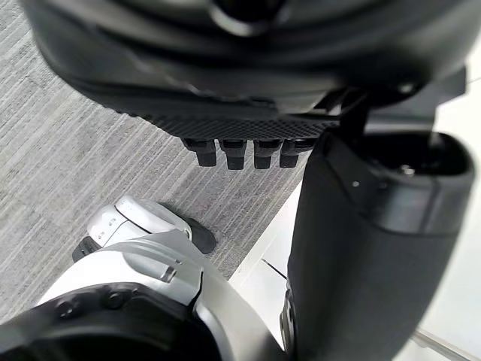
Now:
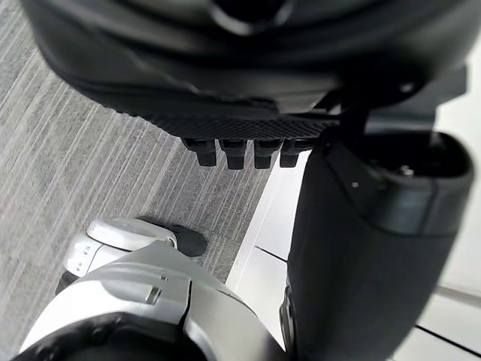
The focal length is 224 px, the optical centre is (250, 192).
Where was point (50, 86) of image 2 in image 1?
hidden
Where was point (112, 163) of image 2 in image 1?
[148, 147]
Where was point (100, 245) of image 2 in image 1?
[125, 220]
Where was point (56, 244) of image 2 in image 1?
[78, 209]
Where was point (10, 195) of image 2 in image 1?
[50, 154]
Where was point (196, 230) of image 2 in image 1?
[209, 229]
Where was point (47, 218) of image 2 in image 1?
[77, 183]
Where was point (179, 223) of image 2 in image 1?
[194, 218]
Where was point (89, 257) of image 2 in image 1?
[112, 229]
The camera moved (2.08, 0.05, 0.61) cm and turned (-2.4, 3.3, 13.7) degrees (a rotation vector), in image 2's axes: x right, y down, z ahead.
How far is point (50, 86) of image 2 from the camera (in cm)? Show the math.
Same point in image 1: hidden, so can't triangulate
Depth by eye: about 49.9 cm
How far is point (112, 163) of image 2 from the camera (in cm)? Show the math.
Same point in image 1: (148, 147)
Lens distortion: small
Without the rotation = (148, 147) rotated by (2.4, -3.3, -13.7) degrees = (122, 164)
Shift in x = 122 - 112 = 10 px
Pixels from centre = 122 - 250 = -128 px
Depth = (focal length * move right - pixels from centre * move ahead) / shift = (224 * 2.08 - (-128) * 0.61) / 10 = (465.92 - (-78.08)) / 10 = 544 / 10 = 54.4 cm
